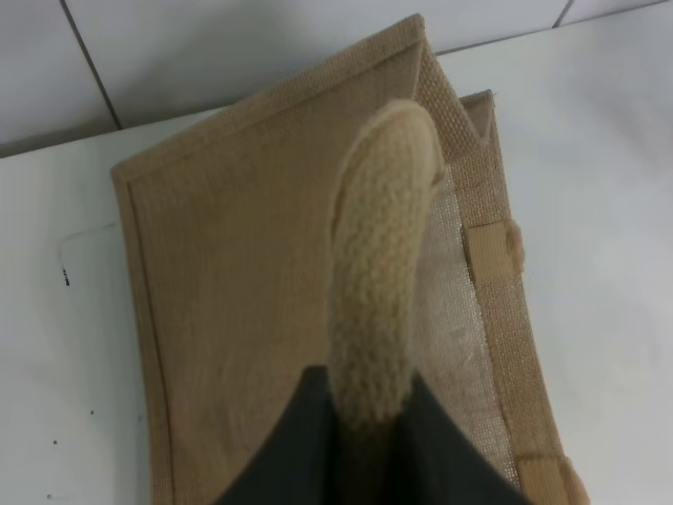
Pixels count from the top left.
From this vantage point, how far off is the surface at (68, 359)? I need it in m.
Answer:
0.443 m
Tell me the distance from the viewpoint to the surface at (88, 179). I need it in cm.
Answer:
47.4 cm
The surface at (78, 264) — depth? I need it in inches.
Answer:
18.1 in
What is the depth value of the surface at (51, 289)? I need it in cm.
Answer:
45.2 cm
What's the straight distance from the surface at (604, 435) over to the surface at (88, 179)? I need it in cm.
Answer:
40.7 cm
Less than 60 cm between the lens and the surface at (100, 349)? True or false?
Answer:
true
